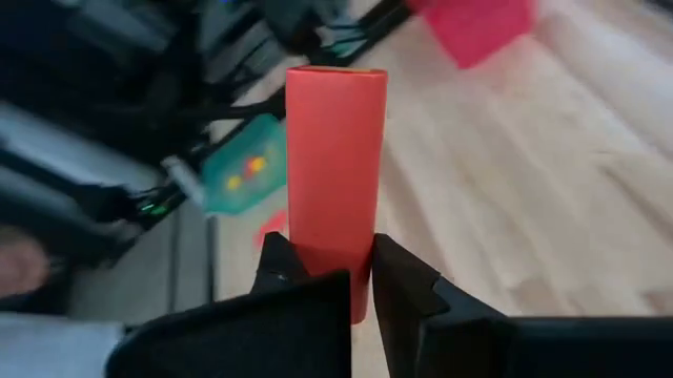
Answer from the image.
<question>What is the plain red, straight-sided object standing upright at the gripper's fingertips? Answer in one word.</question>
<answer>Block</answer>
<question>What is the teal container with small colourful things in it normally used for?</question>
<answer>It is used for holding small items.</answer>
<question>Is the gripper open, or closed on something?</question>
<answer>Closed on something</answer>
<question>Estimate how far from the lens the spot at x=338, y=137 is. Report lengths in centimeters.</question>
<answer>9 centimetres</answer>
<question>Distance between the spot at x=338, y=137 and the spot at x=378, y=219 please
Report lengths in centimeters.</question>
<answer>39 centimetres</answer>
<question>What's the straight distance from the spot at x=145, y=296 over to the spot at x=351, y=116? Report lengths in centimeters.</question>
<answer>294 centimetres</answer>
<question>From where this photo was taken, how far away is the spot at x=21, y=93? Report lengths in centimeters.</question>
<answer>224 centimetres</answer>
